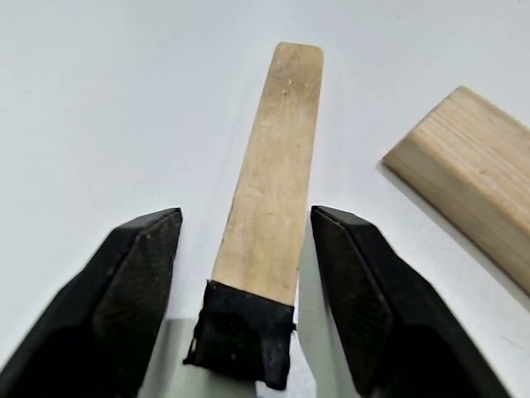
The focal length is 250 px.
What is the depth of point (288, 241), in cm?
8.4
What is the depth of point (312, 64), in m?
0.12
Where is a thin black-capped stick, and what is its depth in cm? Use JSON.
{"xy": [269, 158], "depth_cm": 9.8}
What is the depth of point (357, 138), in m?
0.12
